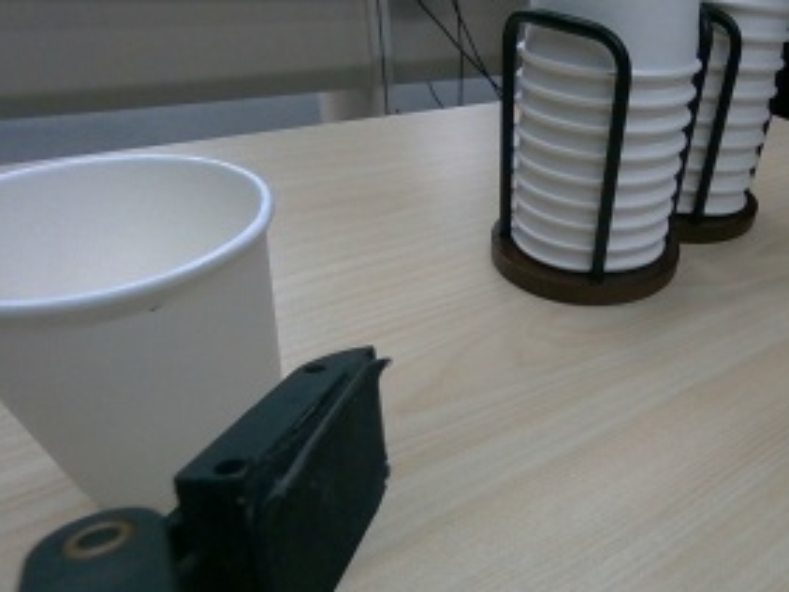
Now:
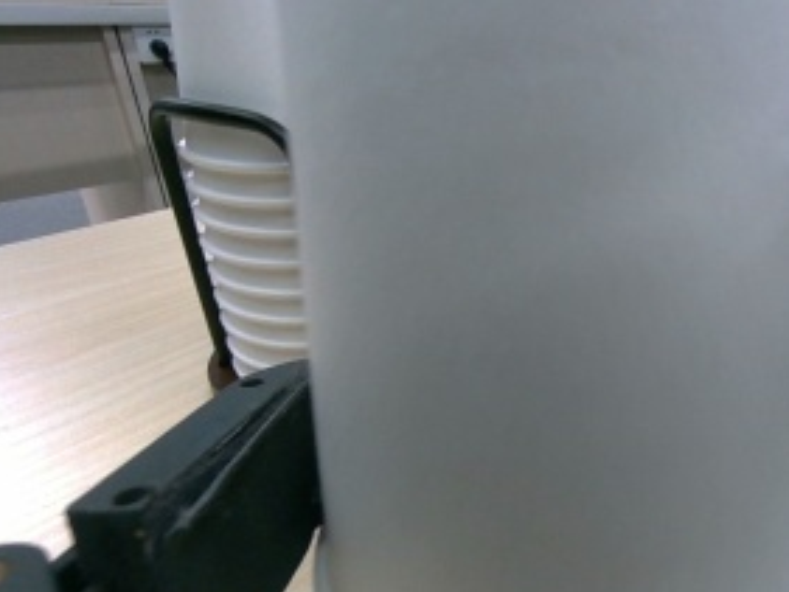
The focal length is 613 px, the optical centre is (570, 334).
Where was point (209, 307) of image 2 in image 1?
[505, 186]
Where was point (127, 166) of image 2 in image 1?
[362, 76]
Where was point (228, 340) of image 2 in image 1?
[515, 215]
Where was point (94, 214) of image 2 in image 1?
[325, 115]
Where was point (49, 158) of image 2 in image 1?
[305, 62]
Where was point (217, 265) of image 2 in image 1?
[526, 150]
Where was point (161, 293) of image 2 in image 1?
[439, 176]
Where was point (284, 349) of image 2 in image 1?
[565, 227]
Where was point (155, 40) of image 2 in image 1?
out of view
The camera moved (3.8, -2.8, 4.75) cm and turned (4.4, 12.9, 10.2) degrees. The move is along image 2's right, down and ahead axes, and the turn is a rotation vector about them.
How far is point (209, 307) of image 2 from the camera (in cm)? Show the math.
In image 1: (505, 186)
Lens distortion: small
Without the rotation = (505, 186) rotated by (-4.4, -12.9, -10.2) degrees = (340, 255)
Shift in x = 340 - 209 = 131 px
Pixels from centre = 340 - 570 = -230 px
Depth = (focal length * move right - pixels from centre * move ahead) / shift = (613 * 3.8 - (-230) * 4.75) / 131 = (2329.4 - (-1092.5)) / 131 = 3421.9 / 131 = 26.1 cm
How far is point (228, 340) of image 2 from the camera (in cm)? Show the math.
In image 1: (515, 215)
Lens distortion: small
Without the rotation = (515, 215) rotated by (-4.4, -12.9, -10.2) degrees = (355, 283)
Shift in x = 355 - 228 = 127 px
Pixels from centre = 355 - 570 = -215 px
Depth = (focal length * move right - pixels from centre * move ahead) / shift = (613 * 3.8 - (-215) * 4.75) / 127 = (2329.4 - (-1021.25)) / 127 = 3350.65 / 127 = 26.4 cm
